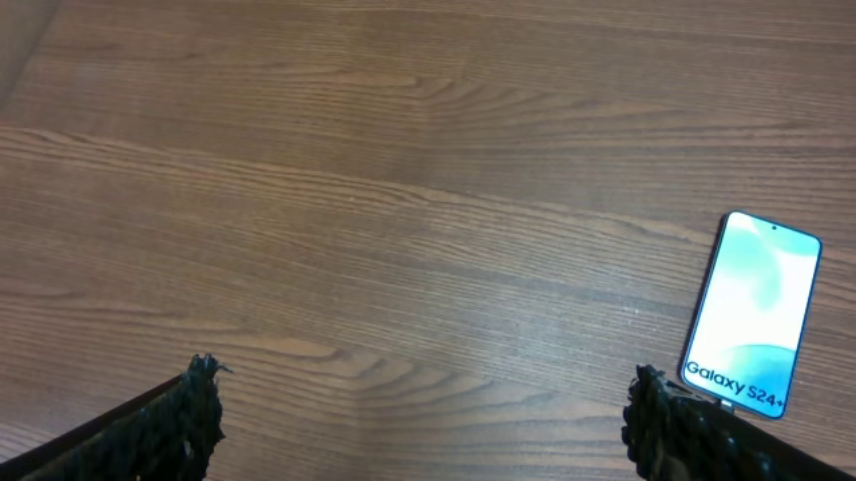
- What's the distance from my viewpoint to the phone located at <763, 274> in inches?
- 14.0 in
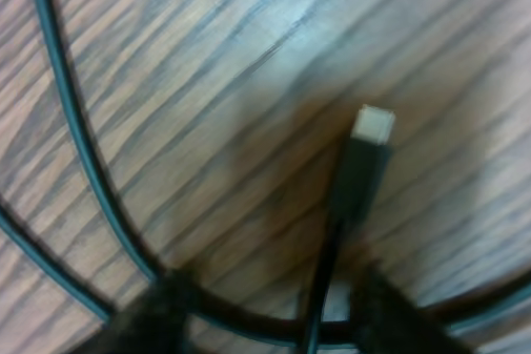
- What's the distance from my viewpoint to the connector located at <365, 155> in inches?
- 3.3 in
